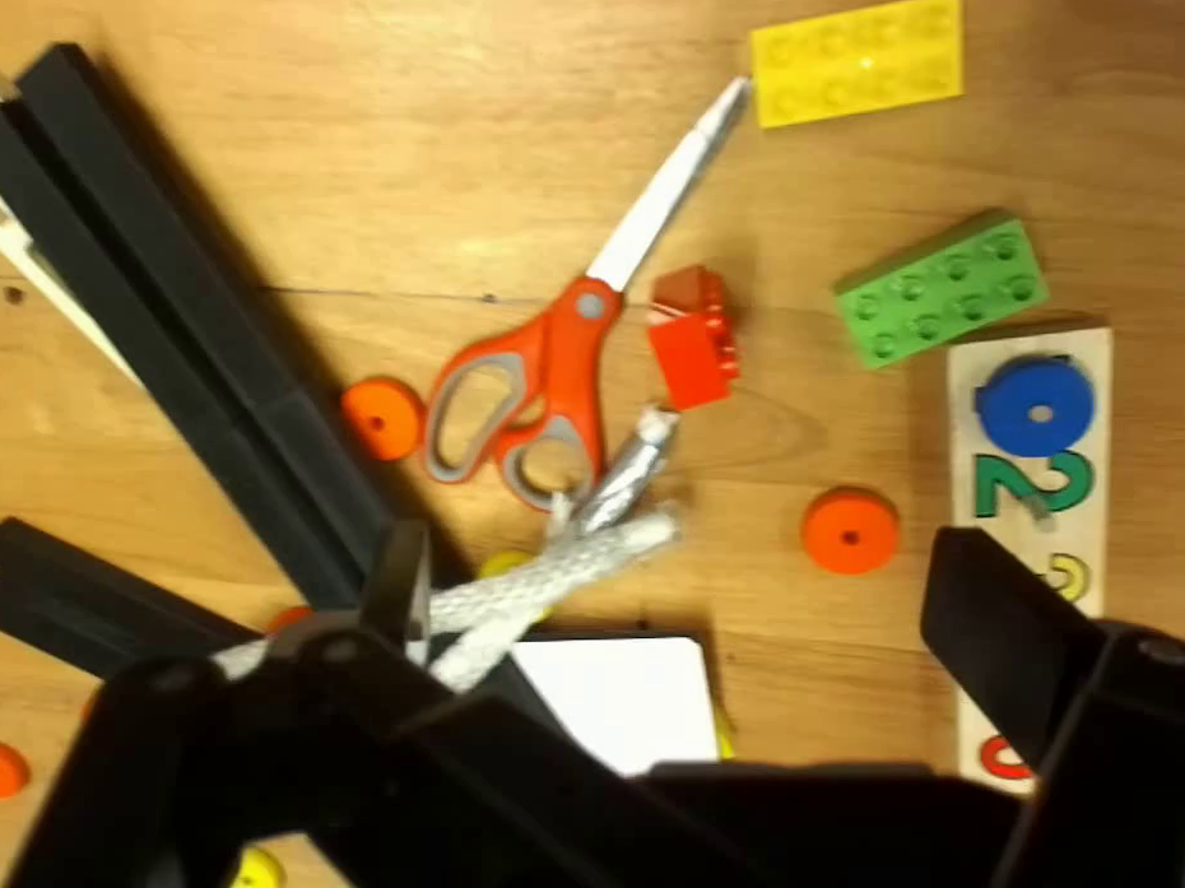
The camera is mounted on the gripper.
Input: Determine whether the green brick located at (x=963, y=280) is narrower than 70 mm.
Output: yes
Input: Measure the yellow brick located at (x=855, y=61) to the green brick located at (x=963, y=280), straight line.
Output: around 85 mm
Input: Camera distance of the green brick located at (x=963, y=280)?
Output: around 328 mm
